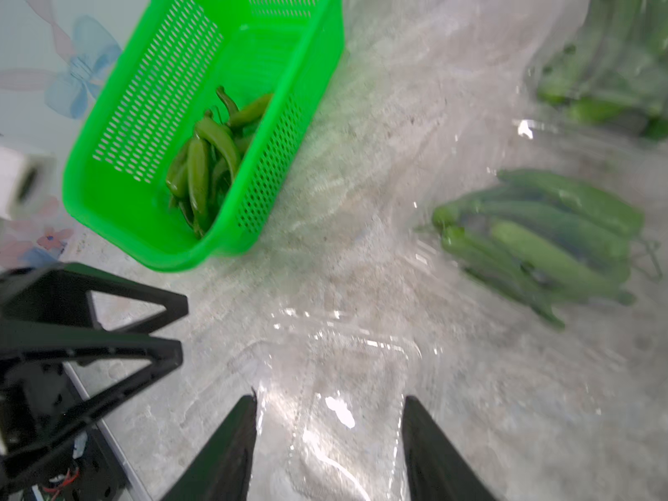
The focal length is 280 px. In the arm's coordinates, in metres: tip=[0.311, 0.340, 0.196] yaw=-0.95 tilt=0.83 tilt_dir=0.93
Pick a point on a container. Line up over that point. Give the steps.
Container: pixel (628, 343)
Going straight down, the gripper lands at: (396, 372)
Gap right in the picture ≈ 0.175 m
Gap up in the picture ≈ 0.025 m
Picture right, in the arm's axes = (cos(yaw), sin(yaw)) = (cos(-0.95), sin(-0.95)) = (0.582, -0.813)
Picture up, in the arm's axes = (-sin(yaw), cos(yaw)) = (0.813, 0.582)
Move = gap right × picture right + gap up × picture up = 0.175 × (0.582, -0.813) + 0.025 × (0.813, 0.582) = (0.122, -0.128) m
Target = tip + move = (0.311, 0.340) + (0.122, -0.128) = (0.433, 0.212) m
Distance to move = √(0.122² + (-0.128)²) = 0.177 m
Lined up before moving (within 0.02 m)? 0.177 ≥ 0.02, so no
